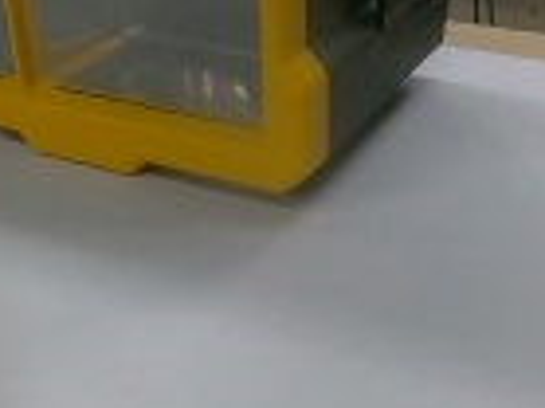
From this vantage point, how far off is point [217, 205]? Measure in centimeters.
About 31.5 centimetres.
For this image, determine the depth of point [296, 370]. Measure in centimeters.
About 23.4 centimetres.
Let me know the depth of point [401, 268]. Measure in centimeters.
About 27.7 centimetres.
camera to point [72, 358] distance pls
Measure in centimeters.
About 24.0 centimetres.
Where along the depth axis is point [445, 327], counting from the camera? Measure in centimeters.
About 24.9 centimetres.
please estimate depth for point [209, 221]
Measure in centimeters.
About 30.6 centimetres.
